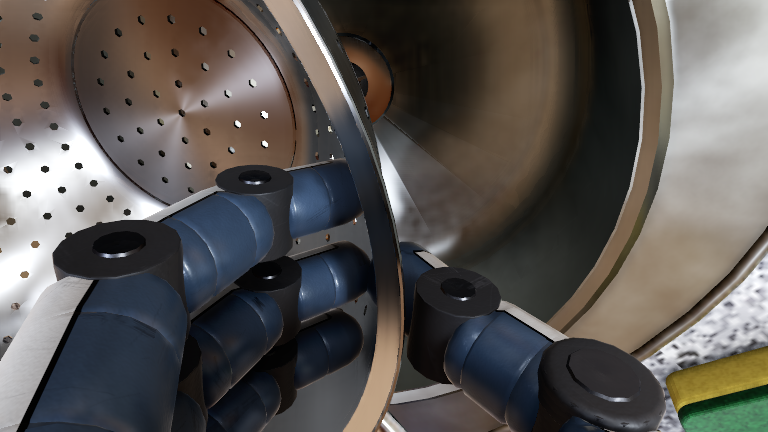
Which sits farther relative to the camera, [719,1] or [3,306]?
[3,306]

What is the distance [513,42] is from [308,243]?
0.241m

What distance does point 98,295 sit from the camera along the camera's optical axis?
63 mm

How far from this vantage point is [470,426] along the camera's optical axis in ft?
1.125

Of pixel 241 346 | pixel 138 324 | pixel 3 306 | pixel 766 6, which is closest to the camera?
pixel 138 324

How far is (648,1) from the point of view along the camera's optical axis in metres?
0.197

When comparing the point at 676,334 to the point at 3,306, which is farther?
the point at 676,334

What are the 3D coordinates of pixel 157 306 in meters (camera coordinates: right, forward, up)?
(-0.030, 0.066, -0.012)

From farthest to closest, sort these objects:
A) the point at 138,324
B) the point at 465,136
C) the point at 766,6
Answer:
the point at 465,136
the point at 766,6
the point at 138,324

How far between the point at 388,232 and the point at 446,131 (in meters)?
0.322

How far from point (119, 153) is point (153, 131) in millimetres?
26

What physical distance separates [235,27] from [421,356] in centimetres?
14.6

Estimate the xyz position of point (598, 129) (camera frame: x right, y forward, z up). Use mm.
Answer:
(132, 304, 53)

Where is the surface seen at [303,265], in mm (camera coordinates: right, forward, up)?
(-19, 118, -12)

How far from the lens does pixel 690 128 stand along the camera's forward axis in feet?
0.723

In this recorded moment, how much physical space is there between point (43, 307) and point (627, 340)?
0.292m

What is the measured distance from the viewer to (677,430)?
0.309 metres

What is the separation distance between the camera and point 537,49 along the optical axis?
1.181ft

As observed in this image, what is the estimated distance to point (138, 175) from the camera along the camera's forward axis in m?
0.239

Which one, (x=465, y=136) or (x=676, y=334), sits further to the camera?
(x=465, y=136)

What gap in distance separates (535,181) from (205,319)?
0.338 meters

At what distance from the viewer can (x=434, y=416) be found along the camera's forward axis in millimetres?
345

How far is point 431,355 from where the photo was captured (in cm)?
10.9
